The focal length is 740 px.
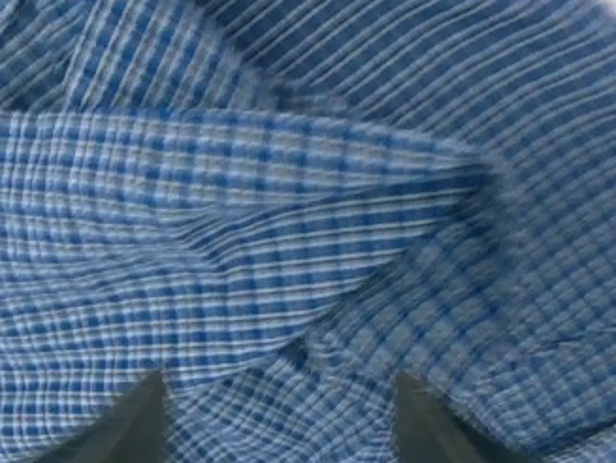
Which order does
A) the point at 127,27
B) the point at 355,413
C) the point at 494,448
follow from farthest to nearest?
1. the point at 355,413
2. the point at 127,27
3. the point at 494,448

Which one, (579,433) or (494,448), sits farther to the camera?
(579,433)

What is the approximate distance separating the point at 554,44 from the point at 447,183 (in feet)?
0.178

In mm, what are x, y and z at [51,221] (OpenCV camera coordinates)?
(-78, -3, 222)

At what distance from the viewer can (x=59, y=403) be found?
25.0cm

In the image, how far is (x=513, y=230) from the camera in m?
0.248

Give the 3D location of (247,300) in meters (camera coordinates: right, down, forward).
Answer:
(-0.020, 0.023, 0.241)

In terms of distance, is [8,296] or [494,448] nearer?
[494,448]

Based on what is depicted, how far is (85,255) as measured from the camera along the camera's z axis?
0.750ft

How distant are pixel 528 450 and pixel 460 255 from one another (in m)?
0.081

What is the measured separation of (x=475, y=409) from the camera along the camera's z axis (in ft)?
0.872

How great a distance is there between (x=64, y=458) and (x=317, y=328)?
0.164 m

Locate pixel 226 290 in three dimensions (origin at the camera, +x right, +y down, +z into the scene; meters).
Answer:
(-0.027, 0.020, 0.240)

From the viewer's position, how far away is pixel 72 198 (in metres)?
0.219

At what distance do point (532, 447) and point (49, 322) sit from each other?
0.177 metres

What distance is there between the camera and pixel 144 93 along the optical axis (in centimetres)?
22.5

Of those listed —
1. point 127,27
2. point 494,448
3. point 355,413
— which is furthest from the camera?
point 355,413

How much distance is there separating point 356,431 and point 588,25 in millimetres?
156

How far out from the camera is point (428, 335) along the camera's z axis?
0.846 ft

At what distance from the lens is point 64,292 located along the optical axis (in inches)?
9.31

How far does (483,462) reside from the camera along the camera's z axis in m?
0.094

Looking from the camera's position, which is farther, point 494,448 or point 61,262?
point 61,262

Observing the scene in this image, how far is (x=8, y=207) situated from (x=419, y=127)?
0.130 m
